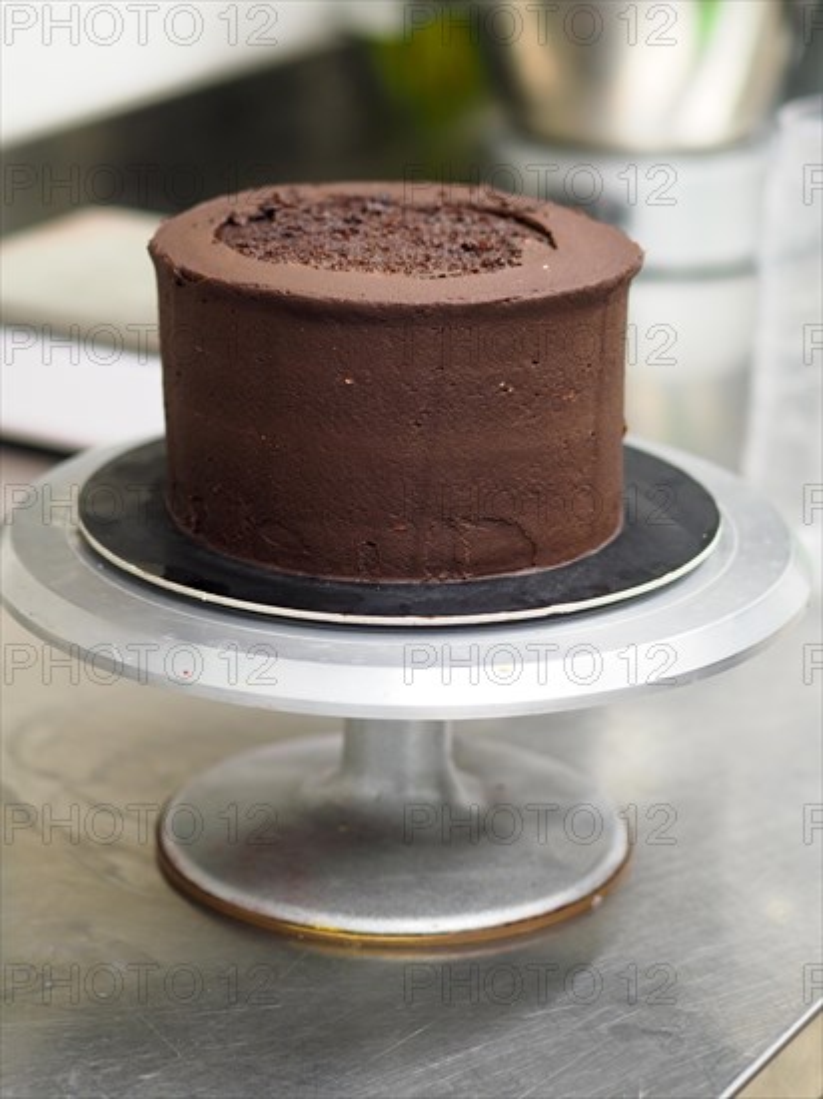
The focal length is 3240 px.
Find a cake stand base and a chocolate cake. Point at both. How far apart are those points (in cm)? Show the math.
Cake stand base: pixel (394, 838), depth ~ 130.6 cm
Chocolate cake: pixel (394, 380), depth ~ 116.2 cm
Offset in the image plane ~ 17.7 cm
Depth offset = 130.6 - 116.2 = 14.4 cm
Straight-line distance = sqrt(offset in the image plane**2 + depth offset**2) = sqrt(17.7**2 + 14.4**2) = 22.8 cm
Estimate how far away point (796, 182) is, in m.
1.610
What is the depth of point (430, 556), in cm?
119.0
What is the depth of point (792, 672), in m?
1.489
